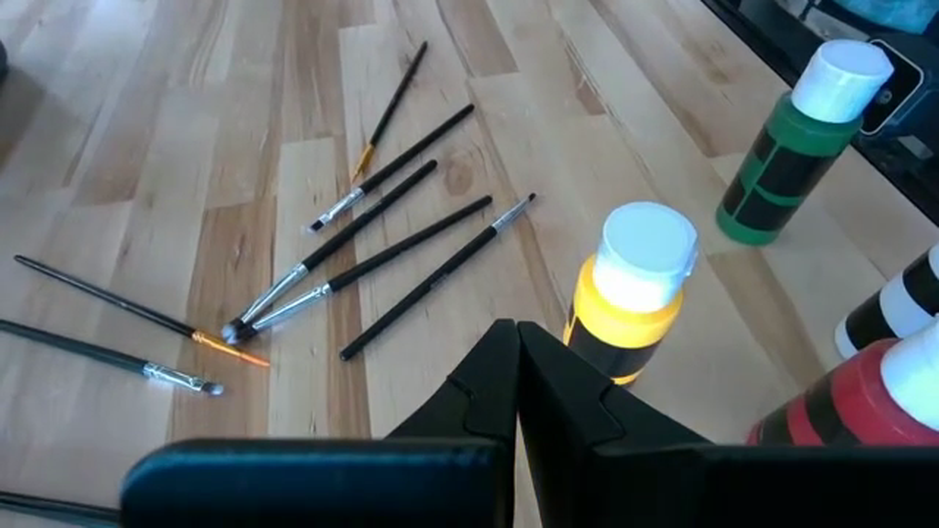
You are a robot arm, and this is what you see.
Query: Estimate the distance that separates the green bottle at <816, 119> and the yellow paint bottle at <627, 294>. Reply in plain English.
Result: It's about 132mm.
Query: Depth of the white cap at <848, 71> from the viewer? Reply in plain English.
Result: Roughly 180mm.
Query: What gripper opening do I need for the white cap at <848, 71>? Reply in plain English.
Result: 28mm
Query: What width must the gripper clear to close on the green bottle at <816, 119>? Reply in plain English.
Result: Just about 34mm.
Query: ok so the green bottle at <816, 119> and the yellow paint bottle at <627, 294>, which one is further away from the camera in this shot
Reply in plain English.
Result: I'd go with the green bottle.
